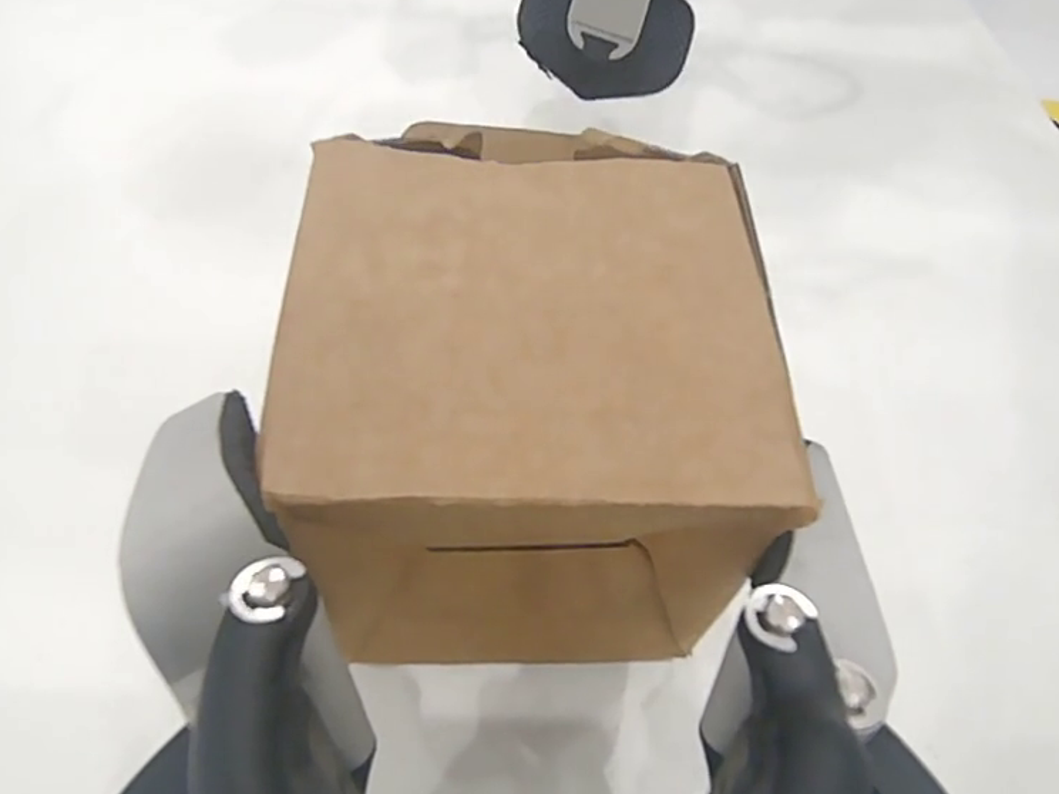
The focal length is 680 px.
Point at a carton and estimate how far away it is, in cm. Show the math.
Location: (521, 355)
Endpoints: (265, 394), (793, 394)
Size in the image = 793 - 265 = 528 px
Actual size ≈ 7.9 cm
Depth = focal length * actual size / size in the image = 680 * 7.9 / 528 = 10.2 cm
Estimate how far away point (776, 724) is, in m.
0.078
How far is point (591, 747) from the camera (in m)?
0.153
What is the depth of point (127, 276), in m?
0.215
